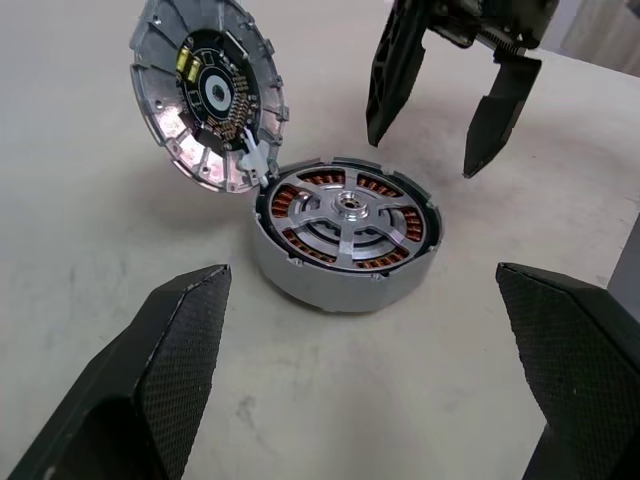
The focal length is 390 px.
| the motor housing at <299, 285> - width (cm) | 8.7 |
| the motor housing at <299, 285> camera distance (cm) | 16.6 |
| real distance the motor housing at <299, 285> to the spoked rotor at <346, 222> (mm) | 39 |
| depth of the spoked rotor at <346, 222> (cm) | 18.3 |
